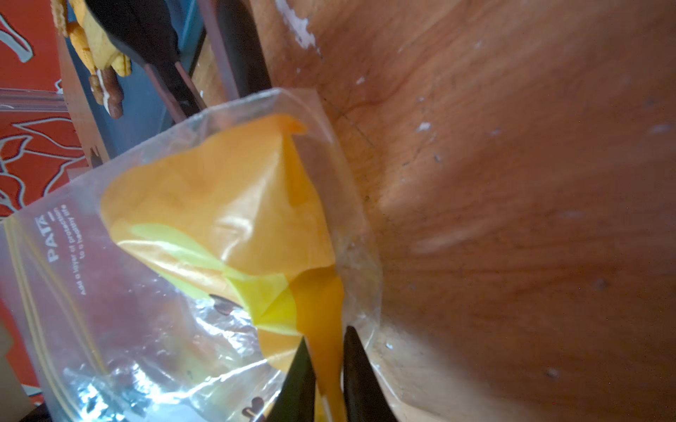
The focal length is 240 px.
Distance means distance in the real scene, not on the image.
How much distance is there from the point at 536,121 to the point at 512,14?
0.079 ft

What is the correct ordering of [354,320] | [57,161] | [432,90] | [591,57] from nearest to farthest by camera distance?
[591,57], [432,90], [354,320], [57,161]

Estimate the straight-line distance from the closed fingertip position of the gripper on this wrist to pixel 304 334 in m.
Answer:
0.028

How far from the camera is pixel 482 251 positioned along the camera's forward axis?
2.83 inches

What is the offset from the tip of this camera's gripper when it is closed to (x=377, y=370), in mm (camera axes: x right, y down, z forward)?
(21, 22, 17)

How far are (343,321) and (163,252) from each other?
0.229 feet

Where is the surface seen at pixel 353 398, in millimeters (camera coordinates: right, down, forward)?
(6, 48, 63)

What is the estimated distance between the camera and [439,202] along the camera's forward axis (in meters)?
0.076

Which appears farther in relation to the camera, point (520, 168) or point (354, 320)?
point (354, 320)

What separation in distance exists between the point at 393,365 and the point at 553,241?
0.078 metres

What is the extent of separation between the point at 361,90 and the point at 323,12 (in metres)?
0.031

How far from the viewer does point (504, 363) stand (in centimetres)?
7.5

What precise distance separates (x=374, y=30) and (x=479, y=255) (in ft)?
0.244

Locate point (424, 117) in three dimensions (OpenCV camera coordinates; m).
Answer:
(0.029, -0.026, 0.074)

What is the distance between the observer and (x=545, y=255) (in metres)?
0.062

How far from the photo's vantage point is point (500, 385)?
0.078 metres

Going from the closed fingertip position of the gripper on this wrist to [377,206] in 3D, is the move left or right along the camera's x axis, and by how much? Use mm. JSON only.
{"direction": "right", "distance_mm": 17}

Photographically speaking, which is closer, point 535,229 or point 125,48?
point 535,229

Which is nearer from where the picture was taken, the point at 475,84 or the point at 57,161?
the point at 475,84

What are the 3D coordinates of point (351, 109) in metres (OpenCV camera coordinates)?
(0.008, -0.033, 0.089)

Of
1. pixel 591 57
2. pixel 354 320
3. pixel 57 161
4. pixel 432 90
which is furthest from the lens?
pixel 57 161

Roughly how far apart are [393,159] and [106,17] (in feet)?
0.485

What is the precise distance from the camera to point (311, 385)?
0.069m

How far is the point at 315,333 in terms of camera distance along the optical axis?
0.074m

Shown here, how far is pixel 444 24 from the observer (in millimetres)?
65

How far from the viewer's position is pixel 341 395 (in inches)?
2.88

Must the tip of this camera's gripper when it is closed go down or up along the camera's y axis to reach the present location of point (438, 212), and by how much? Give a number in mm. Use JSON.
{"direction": "up", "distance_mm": 49}
